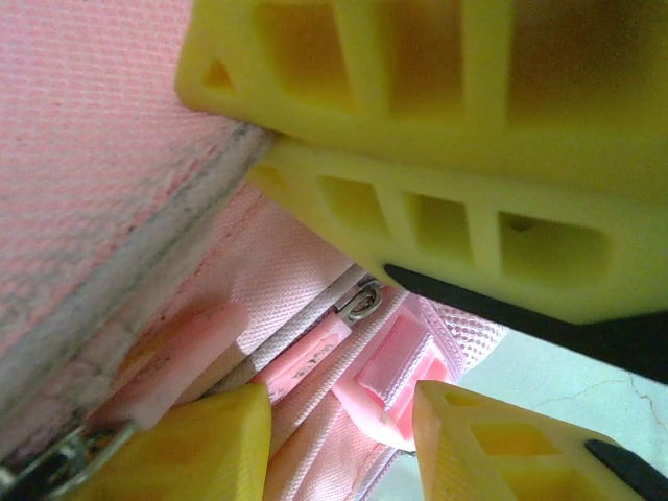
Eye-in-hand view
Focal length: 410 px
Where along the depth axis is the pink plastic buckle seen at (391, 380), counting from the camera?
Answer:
11.4 centimetres
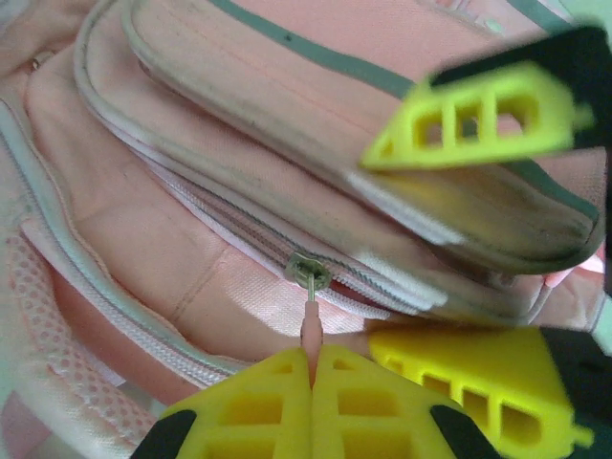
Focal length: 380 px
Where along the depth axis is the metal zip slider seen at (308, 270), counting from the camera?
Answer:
11.5 centimetres
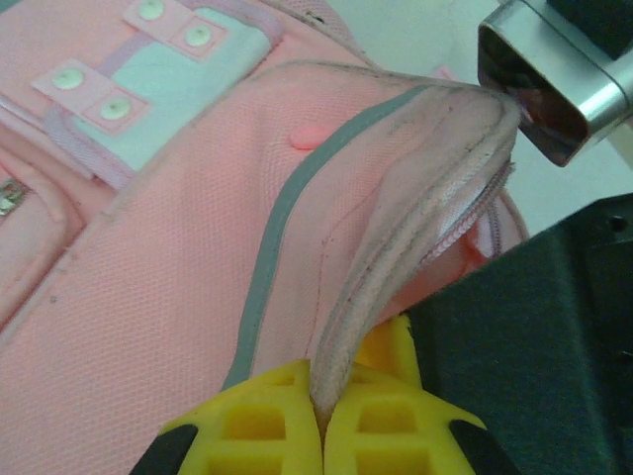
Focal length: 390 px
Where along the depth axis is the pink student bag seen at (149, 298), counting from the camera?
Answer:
15.1 centimetres
